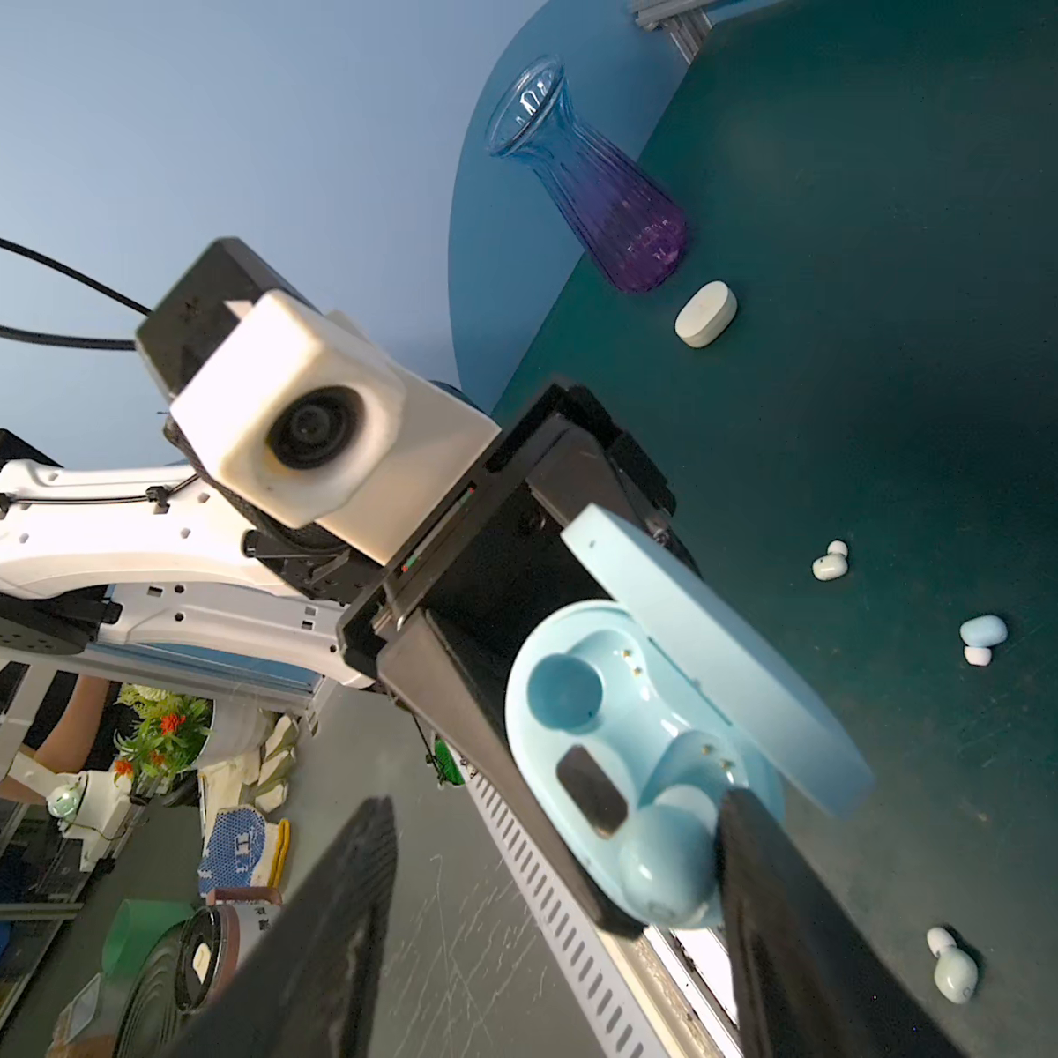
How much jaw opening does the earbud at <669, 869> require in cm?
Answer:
1.5 centimeters
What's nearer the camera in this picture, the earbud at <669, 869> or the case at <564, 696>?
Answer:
the earbud
